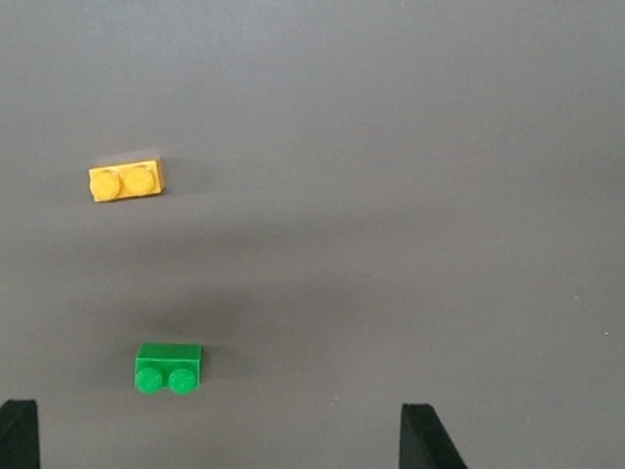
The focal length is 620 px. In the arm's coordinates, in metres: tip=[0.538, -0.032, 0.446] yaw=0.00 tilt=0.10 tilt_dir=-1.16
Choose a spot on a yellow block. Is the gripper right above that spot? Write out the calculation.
Yellow block: at (138, 178)
Going straight down, the gripper lands at: (232, 165)
Offset right in the image: about -0.085 m
Offset up in the image: about -0.002 m
Image right, in the arm's axes = (cos(yaw), sin(yaw)) = (cos(0.00), sin(0.00)) = (1.000, 0.000)
Image up, in the arm's axes = (-sin(yaw), cos(yaw)) = (0.000, 1.000)
Move = offset right * image right + offset up * image up = -0.085 * (1.000, 0.000) + (-0.002) * (0.000, 1.000) = (-0.085, -0.002) m
Target = tip + move = (0.538, -0.032) + (-0.085, -0.002) = (0.453, -0.034) m
Length of the move = sqrt((-0.085)^2 + (-0.002)^2) = 0.085 m
Lined up (within 0.02 m)? 0.085 >= 0.02, so no
